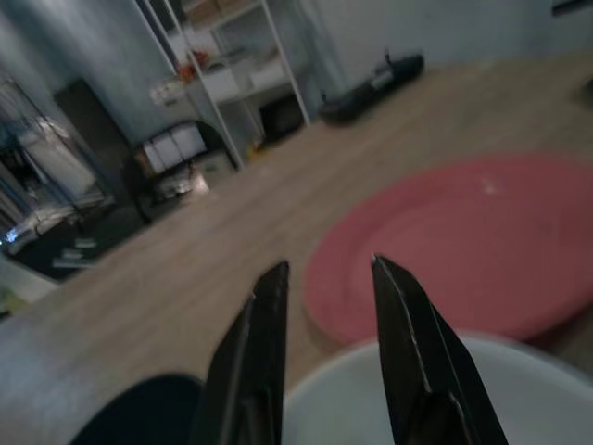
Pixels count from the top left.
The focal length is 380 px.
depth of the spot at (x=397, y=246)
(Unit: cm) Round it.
around 30 centimetres
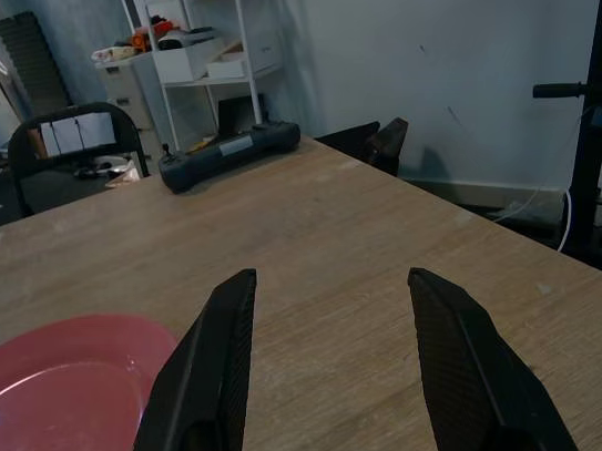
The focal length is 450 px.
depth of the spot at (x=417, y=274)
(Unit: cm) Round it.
around 10 centimetres
